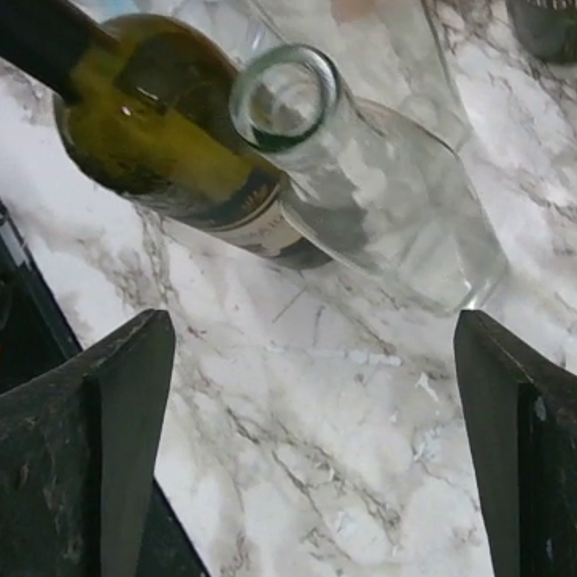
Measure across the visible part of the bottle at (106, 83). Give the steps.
True size ≈ 5.9 cm
Edges: (69, 153), (143, 14)
Size in pixels = √((143 − 69)² + (153 − 14)²) = 157 px
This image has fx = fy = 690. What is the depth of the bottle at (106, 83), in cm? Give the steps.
Distance = focal length × true size / size in pixels = 690 × 5.9 / 157 = 25.9 cm
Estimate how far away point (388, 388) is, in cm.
40.5
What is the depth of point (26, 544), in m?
0.08
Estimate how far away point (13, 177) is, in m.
0.53
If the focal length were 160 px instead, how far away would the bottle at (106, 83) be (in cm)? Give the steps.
Distance = focal length × true size / size in pixels = 160 × 5.9 / 157 = 6.0 cm
